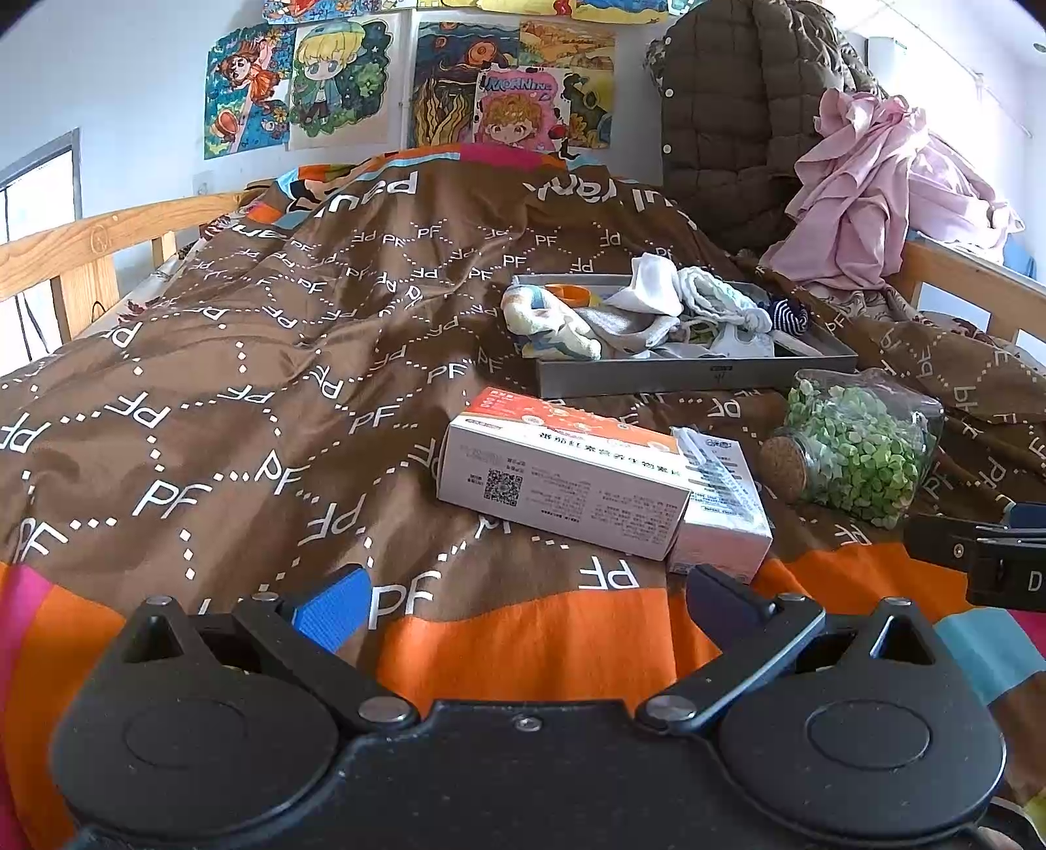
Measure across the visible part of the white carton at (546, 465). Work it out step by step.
True span ≈ 12.7 cm
Edges: (445, 438), (686, 504)
Span in the image = √((686 - 445)² + (504 - 438)²) = 250 px
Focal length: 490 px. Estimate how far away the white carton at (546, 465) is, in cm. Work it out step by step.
Depth = focal length × true span / span in the image = 490 × 12.7 / 250 = 24.9 cm
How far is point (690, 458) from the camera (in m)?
0.300
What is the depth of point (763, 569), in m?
0.247
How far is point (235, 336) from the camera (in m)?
0.285
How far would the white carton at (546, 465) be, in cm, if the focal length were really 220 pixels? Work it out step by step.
Depth = focal length × true span / span in the image = 220 × 12.7 / 250 = 11.2 cm
